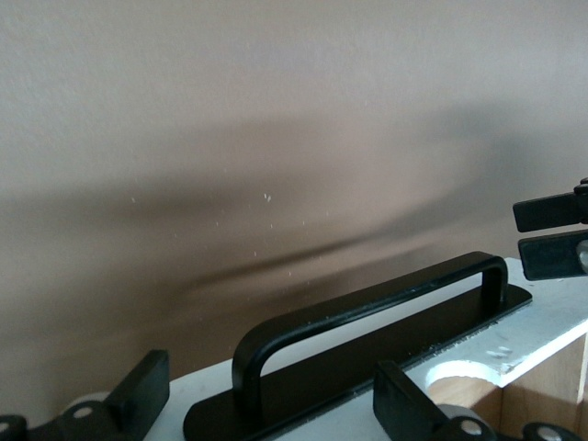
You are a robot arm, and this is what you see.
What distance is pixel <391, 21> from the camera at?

Around 32.2 cm.

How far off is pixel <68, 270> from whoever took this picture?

Its depth is about 22.8 cm.

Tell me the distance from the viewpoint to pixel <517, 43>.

Maybe 42.3 cm.

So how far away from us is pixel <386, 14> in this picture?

Depth: 31.7 cm.

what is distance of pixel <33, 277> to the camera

Its depth is about 21.9 cm.

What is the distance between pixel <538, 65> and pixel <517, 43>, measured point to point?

Looks like 5.8 cm.

